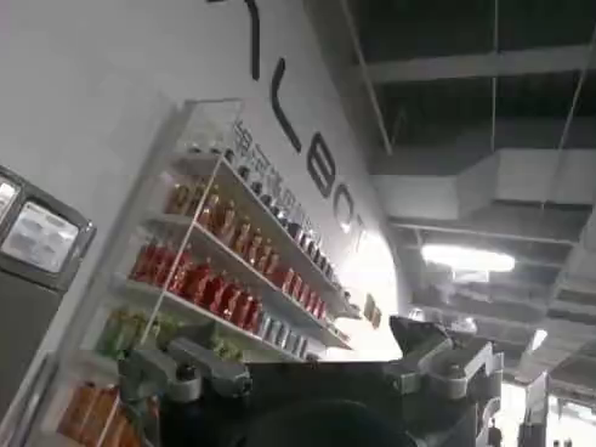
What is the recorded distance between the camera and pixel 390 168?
16.184 feet

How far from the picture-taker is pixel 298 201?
335.7 cm

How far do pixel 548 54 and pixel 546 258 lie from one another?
3.553 m

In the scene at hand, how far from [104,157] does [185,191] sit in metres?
0.373

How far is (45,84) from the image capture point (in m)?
1.424

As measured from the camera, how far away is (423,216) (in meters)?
5.523

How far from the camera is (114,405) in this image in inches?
60.62

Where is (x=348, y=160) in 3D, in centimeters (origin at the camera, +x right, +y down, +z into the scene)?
(54.4, -66.9, 436.0)

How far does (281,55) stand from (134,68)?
1.377 metres

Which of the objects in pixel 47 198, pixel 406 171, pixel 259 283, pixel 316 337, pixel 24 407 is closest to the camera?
pixel 47 198

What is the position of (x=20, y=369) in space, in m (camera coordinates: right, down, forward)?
(-0.440, 0.231, 0.612)

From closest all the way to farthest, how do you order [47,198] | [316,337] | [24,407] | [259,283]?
[47,198], [24,407], [259,283], [316,337]

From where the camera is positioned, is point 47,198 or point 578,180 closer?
point 47,198

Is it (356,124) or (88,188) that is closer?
(88,188)

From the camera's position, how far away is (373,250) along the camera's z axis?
5.517 metres

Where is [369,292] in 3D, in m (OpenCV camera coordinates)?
(0.975, 0.939, 5.517)

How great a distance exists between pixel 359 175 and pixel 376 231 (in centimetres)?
113.6

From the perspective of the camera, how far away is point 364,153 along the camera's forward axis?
480.0cm

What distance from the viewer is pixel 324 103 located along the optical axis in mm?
3651

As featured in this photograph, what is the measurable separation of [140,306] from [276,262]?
3.062ft

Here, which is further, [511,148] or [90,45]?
[511,148]

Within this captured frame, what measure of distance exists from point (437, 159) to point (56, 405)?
437.9 centimetres

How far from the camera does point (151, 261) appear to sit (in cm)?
174.2
